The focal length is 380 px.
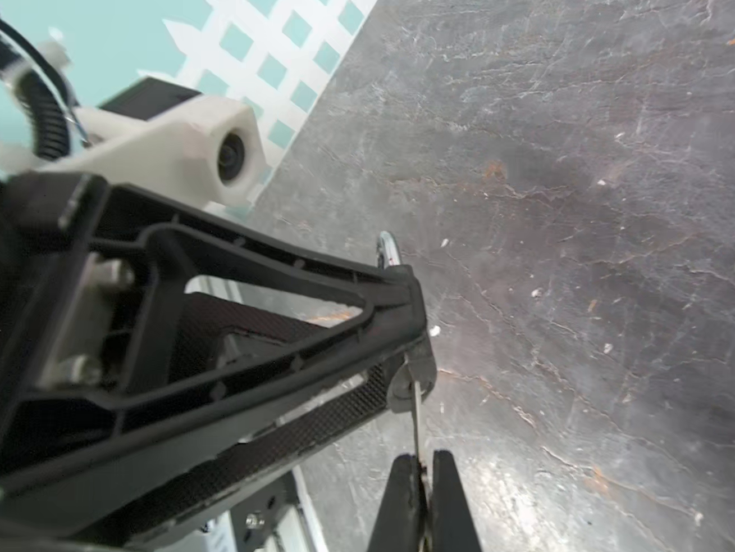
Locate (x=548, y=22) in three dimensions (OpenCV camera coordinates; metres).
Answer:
(0.132, -0.172, 0.251)

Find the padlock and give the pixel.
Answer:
(412, 377)

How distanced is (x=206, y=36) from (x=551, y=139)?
43.5cm

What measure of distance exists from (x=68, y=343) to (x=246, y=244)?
0.125ft

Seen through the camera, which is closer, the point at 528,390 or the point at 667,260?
the point at 667,260

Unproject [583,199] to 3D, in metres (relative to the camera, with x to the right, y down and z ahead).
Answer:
(0.124, -0.041, 0.199)

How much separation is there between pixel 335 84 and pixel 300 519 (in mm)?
417

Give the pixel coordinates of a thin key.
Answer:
(415, 418)

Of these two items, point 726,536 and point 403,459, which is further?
point 726,536

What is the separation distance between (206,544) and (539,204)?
389mm

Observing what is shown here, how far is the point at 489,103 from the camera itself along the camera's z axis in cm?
27.1

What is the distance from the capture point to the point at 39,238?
0.09m

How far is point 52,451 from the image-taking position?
7.3 cm

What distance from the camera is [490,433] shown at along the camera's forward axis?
20.4 cm

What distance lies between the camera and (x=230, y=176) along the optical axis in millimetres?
163

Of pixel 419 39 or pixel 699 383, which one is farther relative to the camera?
pixel 419 39

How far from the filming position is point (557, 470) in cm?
17.4

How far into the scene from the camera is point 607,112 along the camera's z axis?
0.662ft

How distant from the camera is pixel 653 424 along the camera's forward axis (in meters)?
0.15
